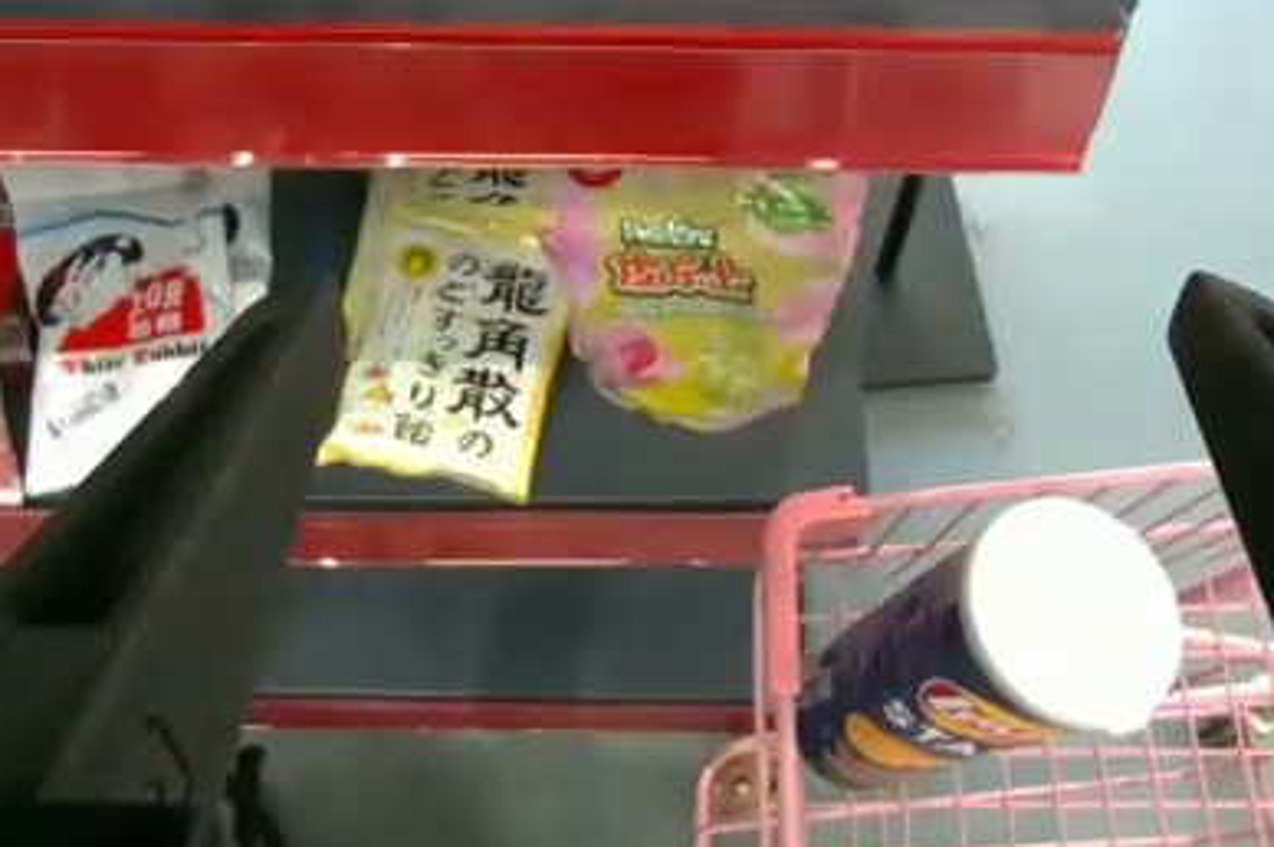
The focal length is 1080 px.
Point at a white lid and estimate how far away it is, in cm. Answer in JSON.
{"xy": [1072, 595], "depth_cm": 31.7}
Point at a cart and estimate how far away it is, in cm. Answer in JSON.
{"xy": [1180, 819], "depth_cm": 101.5}
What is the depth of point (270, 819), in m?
1.050
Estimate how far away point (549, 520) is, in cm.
64.8
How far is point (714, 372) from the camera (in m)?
0.615
